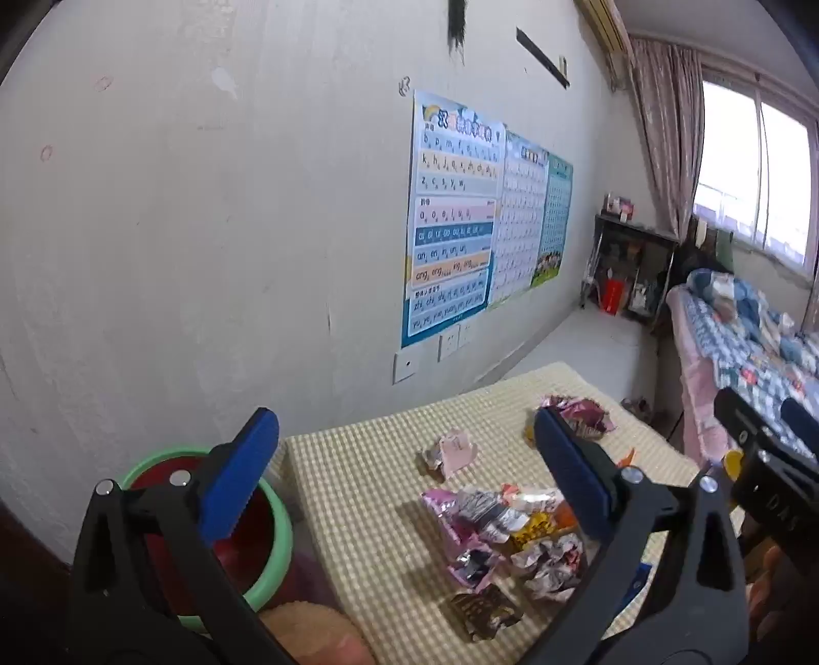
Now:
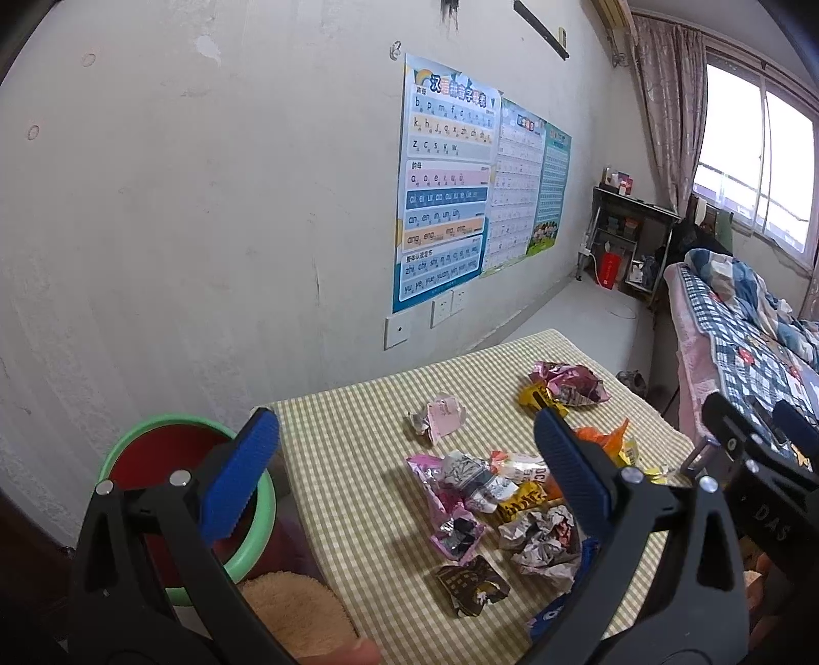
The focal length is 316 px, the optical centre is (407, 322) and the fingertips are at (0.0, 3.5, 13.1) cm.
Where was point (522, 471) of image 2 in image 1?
[532, 503]
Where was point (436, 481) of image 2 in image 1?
[450, 514]
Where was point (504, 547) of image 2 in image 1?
[517, 574]
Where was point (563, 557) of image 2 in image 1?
[573, 582]
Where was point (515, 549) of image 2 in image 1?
[526, 576]
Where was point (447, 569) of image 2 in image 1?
[461, 596]
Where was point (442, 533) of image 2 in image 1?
[457, 564]
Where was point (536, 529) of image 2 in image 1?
[547, 557]
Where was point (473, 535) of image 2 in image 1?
[488, 565]
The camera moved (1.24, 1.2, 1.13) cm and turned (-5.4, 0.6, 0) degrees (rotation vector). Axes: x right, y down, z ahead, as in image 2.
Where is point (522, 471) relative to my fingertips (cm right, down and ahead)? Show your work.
Same point in image 1: (532, 503)
Lens distortion: too large to triangulate
Depth by eye ~ 29.7 cm
Right of the camera ~ 12.4 cm
Down from the camera ~ 16.0 cm
From the fingertips = (right, down, depth) - fingertips = (12.4, 16.0, 29.7) - (0.0, 3.5, 13.1) = (12.4, 12.5, 16.6) cm
Would the fingertips close on that exact spot? no
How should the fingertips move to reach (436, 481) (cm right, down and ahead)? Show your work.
Same point in image 1: (450, 514)
Lens distortion: too large to triangulate
Depth by eye ~ 28.3 cm
Right of the camera ~ 2.9 cm
Down from the camera ~ 15.7 cm
From the fingertips = (right, down, depth) - fingertips = (2.9, 15.7, 28.3) - (0.0, 3.5, 13.1) = (2.9, 12.2, 15.2) cm
Would the fingertips close on that exact spot? no
